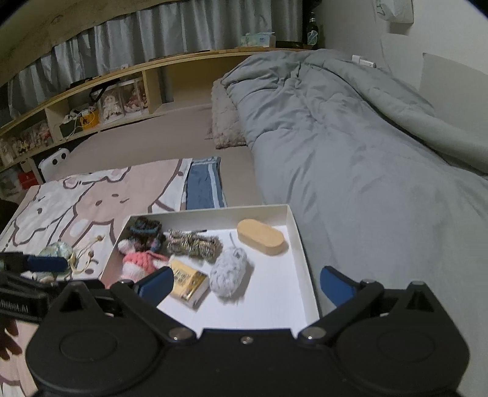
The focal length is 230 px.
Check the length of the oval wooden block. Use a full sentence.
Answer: The longest visible dimension of the oval wooden block is 9.6 centimeters.
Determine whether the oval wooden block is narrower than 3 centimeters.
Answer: no
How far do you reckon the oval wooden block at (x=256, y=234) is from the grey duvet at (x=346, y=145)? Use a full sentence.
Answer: The estimated distance from the grey duvet at (x=346, y=145) to the oval wooden block at (x=256, y=234) is 23.9 centimeters.
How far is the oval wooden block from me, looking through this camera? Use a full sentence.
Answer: The oval wooden block sits 39.6 centimeters from the camera.
